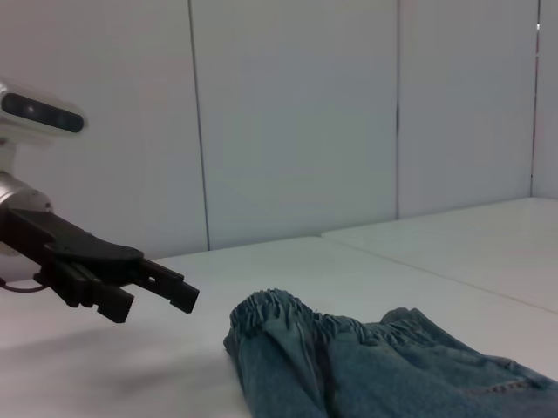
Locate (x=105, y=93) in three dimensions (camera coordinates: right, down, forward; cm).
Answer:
(-24.3, -15.9, 72.4)

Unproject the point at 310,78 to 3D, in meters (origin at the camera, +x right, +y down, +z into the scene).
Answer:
(0.043, -0.216, 0.867)

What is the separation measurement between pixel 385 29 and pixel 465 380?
675 millimetres

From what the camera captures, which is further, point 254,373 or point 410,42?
point 410,42

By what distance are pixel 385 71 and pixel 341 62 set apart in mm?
95

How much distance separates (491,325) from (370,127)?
500 millimetres

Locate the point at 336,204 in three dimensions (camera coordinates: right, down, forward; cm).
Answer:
(9.2, -1.1, 93.7)

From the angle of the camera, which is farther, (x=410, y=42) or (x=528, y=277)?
(x=410, y=42)

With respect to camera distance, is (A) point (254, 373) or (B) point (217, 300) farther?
(B) point (217, 300)

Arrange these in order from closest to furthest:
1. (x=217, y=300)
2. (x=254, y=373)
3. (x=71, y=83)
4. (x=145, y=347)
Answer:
(x=254, y=373) → (x=145, y=347) → (x=217, y=300) → (x=71, y=83)

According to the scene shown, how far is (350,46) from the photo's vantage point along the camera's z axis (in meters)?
0.890

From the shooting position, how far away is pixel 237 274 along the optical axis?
0.706m

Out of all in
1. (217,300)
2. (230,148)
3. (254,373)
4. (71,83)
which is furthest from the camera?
(230,148)

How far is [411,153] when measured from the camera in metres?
0.995

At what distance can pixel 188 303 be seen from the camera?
435 mm

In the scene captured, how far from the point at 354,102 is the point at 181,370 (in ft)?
1.988

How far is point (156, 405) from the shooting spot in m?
0.393

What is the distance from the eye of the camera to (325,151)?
0.906 meters

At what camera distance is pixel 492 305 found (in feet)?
1.859

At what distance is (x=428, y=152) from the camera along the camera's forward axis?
1.013m

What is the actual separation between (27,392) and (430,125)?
81.3 centimetres

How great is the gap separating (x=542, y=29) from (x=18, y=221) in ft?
3.483

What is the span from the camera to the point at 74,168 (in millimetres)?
725
